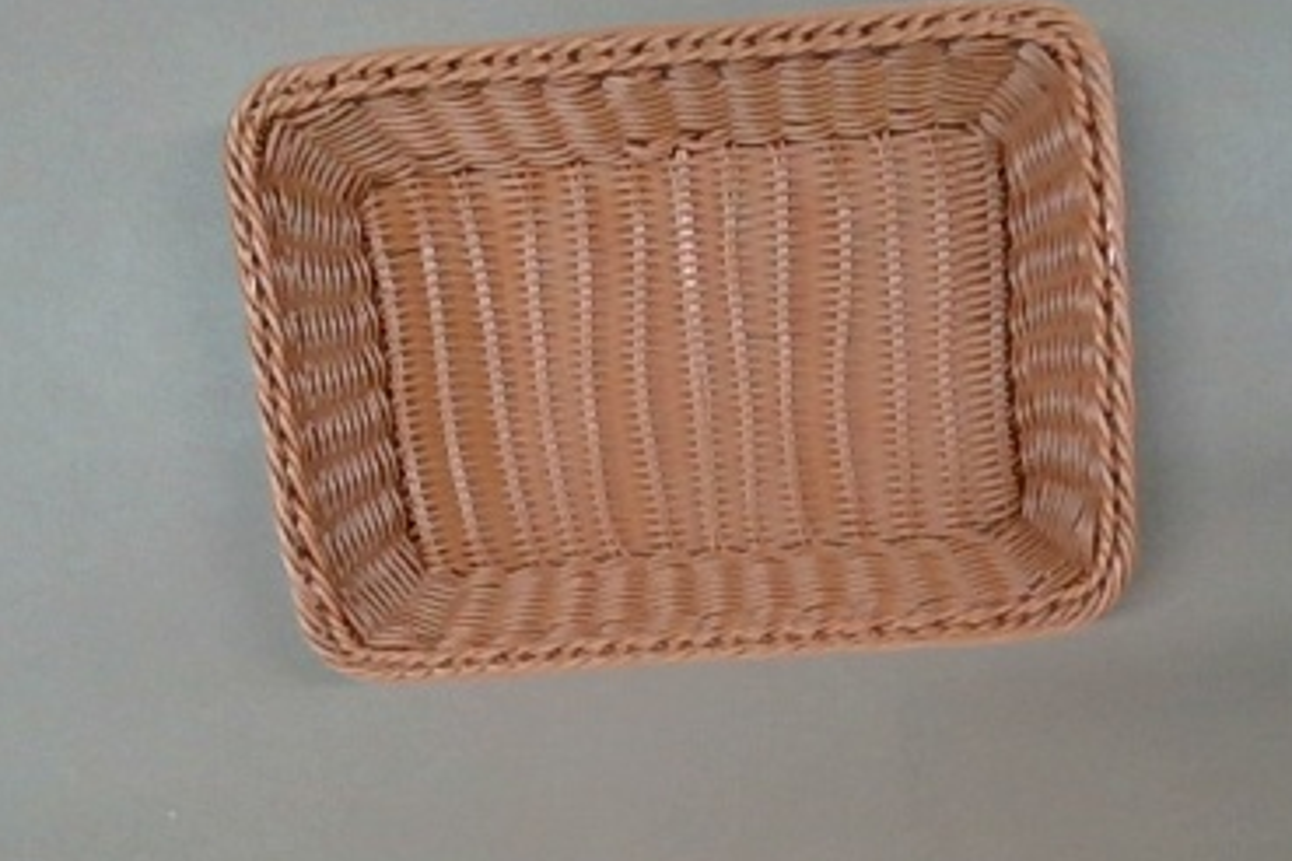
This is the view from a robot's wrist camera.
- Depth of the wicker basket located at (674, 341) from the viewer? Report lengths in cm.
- 58.7 centimetres.
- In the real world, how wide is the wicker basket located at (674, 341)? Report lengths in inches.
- Around 9.5 inches, I'd say.
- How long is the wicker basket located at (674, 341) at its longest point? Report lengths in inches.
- around 13.4 inches
